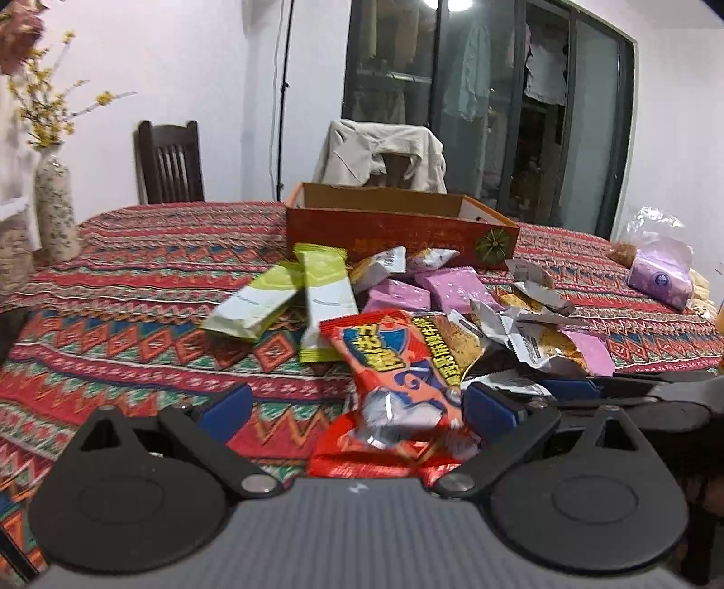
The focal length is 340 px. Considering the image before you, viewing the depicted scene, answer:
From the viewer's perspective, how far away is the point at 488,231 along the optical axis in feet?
1.43

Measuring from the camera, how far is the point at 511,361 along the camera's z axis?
0.24 meters

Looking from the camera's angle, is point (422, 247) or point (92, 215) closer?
point (422, 247)

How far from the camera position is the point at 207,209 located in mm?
662

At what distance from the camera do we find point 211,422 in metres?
0.10

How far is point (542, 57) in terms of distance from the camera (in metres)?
2.11

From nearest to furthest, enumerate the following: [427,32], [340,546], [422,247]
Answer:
[340,546]
[422,247]
[427,32]

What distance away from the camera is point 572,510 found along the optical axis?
43 millimetres

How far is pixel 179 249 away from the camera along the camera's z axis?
439mm

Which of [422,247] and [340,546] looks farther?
[422,247]

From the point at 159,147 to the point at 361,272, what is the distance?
0.87 metres

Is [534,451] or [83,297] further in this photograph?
[83,297]

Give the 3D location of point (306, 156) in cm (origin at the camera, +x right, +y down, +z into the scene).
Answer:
(-30.9, -84.5, 182.5)

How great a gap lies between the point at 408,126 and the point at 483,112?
1445 mm

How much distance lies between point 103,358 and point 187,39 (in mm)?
1221

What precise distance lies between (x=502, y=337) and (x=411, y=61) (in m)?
2.29

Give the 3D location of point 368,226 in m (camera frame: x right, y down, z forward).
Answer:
(0.011, -0.095, 0.419)

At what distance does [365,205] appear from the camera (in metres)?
0.62

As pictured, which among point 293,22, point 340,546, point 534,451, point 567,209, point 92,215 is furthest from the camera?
point 567,209

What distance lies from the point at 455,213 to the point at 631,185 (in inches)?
100.84

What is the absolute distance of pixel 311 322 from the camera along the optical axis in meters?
0.26

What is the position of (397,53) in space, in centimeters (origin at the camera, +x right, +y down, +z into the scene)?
(25.0, -164.8, 179.4)

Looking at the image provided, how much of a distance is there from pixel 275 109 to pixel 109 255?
1.63 m
